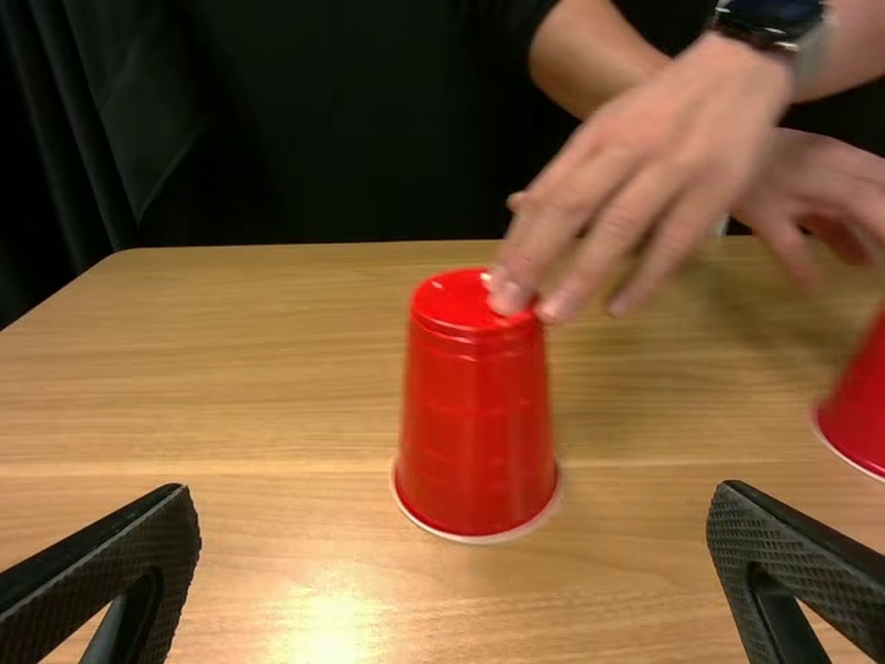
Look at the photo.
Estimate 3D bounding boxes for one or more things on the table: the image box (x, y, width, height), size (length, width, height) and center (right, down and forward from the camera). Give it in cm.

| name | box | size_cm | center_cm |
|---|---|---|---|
| red plastic cup | [393, 268, 167, 276] | [7.0, 6.4, 11.3] | [1.5, 4.2, 26.4] |

